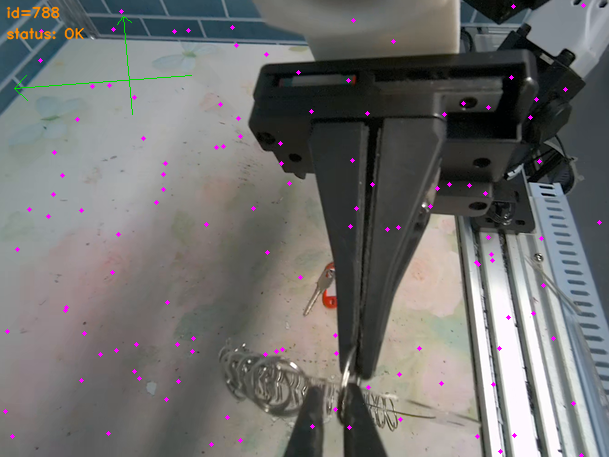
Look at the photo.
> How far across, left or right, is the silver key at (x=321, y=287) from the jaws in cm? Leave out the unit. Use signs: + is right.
-1.2
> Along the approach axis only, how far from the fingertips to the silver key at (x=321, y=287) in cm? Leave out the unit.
19.9
